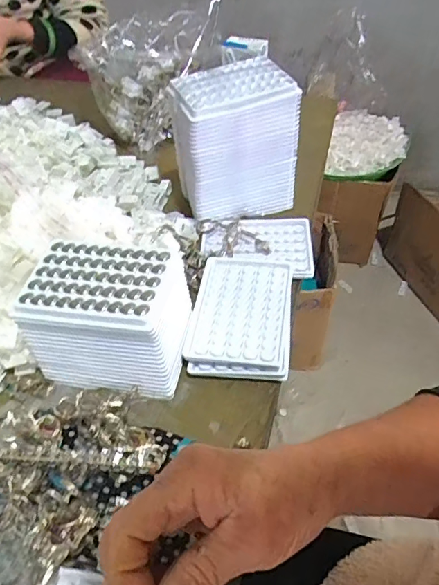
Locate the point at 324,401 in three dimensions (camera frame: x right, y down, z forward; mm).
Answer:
(277, 288, 1229)

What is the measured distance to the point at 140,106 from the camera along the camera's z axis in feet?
2.33

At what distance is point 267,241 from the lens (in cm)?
56.1

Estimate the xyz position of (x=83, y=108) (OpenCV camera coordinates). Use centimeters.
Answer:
(-25.2, -34.1, 86.2)

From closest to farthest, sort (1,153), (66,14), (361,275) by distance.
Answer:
(1,153), (66,14), (361,275)

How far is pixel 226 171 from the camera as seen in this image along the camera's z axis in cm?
55.1

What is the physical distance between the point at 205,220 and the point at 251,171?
0.266 ft

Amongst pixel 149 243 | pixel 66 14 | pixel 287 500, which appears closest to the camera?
pixel 287 500

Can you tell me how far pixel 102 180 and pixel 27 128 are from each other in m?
0.18

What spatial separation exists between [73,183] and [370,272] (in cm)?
110.1

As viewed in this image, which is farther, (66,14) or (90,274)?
(66,14)

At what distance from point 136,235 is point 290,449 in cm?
36.9

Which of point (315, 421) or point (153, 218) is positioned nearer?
point (153, 218)

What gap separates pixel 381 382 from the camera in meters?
1.28

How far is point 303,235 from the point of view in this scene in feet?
1.83

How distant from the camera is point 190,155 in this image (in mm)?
520

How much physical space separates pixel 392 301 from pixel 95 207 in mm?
1083

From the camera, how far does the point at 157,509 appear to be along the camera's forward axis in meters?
0.22

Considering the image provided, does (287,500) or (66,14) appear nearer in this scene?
(287,500)

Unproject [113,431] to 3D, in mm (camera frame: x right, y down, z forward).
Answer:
(-89, 117, 393)

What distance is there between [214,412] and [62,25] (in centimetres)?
98.6

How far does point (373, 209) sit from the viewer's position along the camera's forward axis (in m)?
1.30

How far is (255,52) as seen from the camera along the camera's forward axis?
725 millimetres
